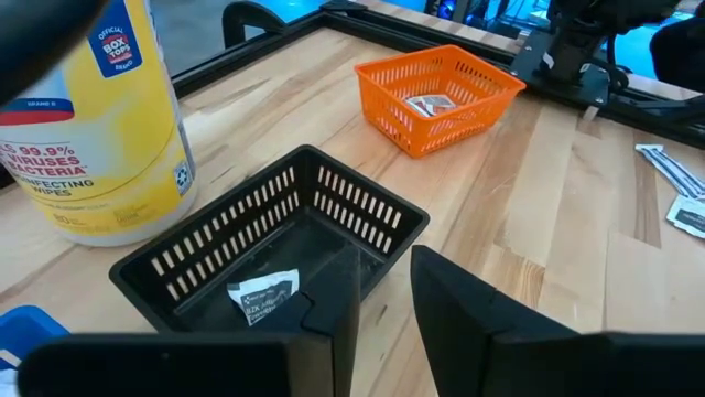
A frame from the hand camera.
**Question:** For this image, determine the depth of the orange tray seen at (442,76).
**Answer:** ~0.458 meters.

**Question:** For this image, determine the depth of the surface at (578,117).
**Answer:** ~0.465 meters.

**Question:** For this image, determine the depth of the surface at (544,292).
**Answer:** ~0.270 meters.

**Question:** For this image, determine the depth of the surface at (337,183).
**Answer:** ~0.273 meters.

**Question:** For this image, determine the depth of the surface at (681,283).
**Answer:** ~0.289 meters.

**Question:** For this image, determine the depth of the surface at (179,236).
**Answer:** ~0.213 meters.

